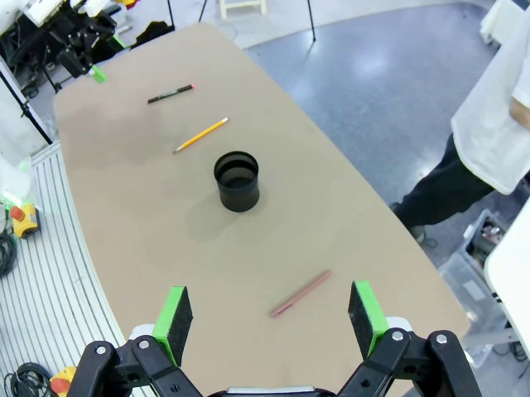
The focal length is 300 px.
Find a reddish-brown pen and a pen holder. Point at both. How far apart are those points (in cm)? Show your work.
Reddish-brown pen: pixel (325, 276), depth ≈ 54.7 cm
Pen holder: pixel (236, 169), depth ≈ 58.9 cm
Gap in the image plane ≈ 26.6 cm
Depth gap = 58.9 - 54.7 = 4.2 cm
Total distance = √(gap in the image plane² + depth gap²) = √(26.6² + 4.2²) = 26.9 cm
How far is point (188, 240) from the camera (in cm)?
58.3
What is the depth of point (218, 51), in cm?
83.3
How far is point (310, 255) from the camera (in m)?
0.571
